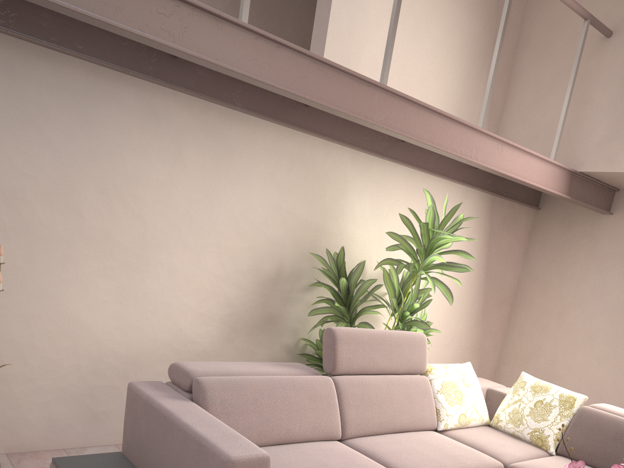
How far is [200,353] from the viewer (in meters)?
3.65

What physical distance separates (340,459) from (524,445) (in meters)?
1.40

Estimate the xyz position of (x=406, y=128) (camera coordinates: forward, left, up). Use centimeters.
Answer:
(355, -54, 57)

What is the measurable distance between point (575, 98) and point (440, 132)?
170 centimetres

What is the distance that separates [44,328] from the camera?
10.2 feet

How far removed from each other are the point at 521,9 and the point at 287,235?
9.47 feet

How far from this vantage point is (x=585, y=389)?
487 cm

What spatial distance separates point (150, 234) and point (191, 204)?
0.99ft

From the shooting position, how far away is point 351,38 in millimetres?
4284

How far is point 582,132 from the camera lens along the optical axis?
185 inches

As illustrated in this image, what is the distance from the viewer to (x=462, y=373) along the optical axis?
366 centimetres

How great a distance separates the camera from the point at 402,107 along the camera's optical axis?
3521mm

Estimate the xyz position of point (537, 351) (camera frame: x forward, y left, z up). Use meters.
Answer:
(5.30, -2.12, -1.06)

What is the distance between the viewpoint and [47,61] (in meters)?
3.10

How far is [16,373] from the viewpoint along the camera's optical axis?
9.92 ft

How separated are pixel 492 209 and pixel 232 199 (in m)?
2.56

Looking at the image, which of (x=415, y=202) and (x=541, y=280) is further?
(x=541, y=280)

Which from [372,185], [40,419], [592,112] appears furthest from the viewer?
[592,112]

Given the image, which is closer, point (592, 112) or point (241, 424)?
point (241, 424)

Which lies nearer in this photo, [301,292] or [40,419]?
[40,419]

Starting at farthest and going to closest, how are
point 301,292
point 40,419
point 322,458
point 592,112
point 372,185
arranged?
point 592,112
point 372,185
point 301,292
point 40,419
point 322,458

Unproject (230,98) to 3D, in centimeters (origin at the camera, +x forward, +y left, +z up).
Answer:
(366, 46, 74)

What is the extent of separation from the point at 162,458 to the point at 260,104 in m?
2.23
